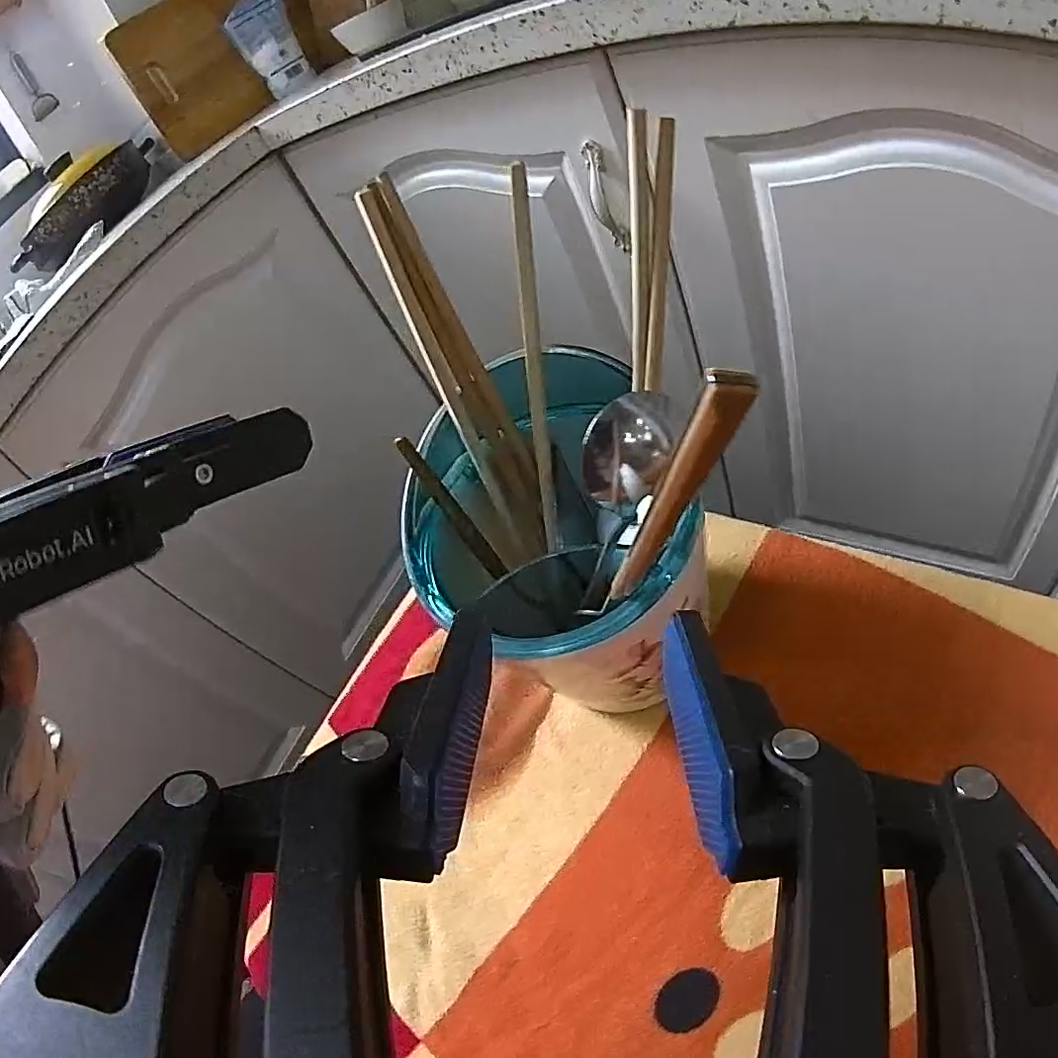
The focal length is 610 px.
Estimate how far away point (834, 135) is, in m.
0.338
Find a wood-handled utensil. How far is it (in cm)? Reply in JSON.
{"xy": [426, 476], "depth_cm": 25.0}
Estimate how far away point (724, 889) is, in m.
0.220
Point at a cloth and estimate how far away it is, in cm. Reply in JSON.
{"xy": [580, 923], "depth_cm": 22.8}
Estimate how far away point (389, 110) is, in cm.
48.3
